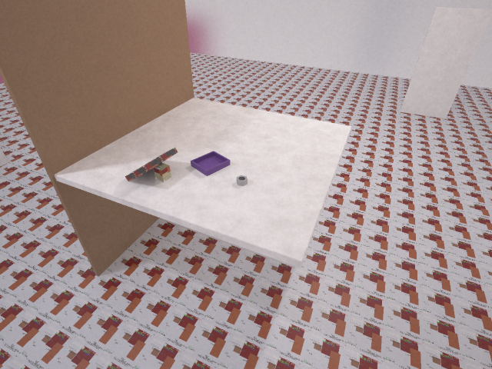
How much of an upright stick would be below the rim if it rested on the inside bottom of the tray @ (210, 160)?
roughly 0.019 m

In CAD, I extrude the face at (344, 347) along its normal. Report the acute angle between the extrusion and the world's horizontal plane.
roughly 90 deg

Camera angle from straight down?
roughly 54 deg

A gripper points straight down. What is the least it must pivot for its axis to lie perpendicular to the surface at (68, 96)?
roughly 90 deg

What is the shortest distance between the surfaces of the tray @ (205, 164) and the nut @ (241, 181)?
roughly 0.105 m

